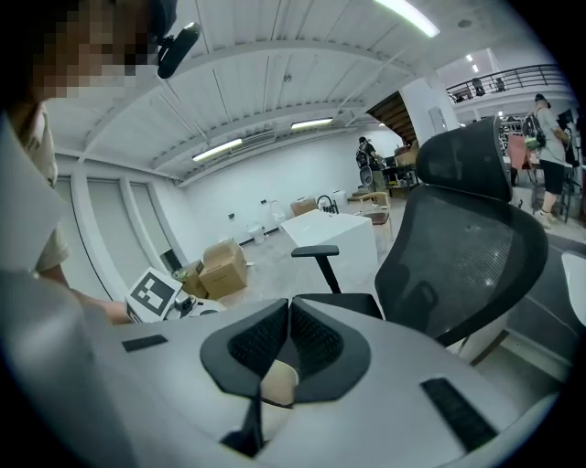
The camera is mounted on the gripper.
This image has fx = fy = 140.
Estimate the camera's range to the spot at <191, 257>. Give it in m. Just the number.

3.00

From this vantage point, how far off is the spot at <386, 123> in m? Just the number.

3.34

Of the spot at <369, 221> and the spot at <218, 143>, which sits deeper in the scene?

spot at <218, 143>

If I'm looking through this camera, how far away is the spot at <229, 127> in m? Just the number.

2.37

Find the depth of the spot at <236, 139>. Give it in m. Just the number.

2.66

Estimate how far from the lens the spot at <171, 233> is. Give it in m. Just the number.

2.60

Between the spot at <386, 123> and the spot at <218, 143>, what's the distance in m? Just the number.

5.14

